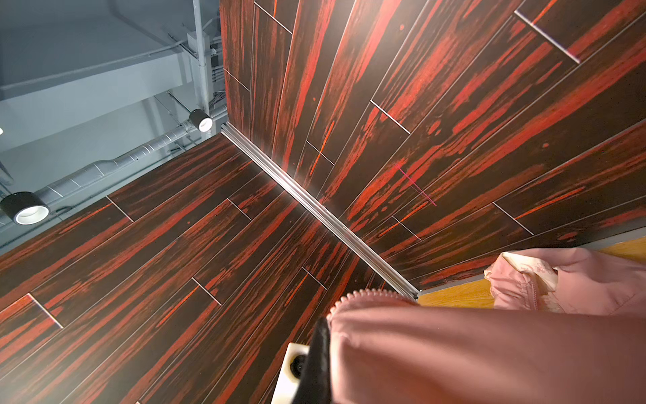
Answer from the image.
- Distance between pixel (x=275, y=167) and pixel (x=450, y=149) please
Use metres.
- about 0.610 m
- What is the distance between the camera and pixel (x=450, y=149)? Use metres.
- about 0.470 m
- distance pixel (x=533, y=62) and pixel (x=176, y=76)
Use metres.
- about 2.713 m
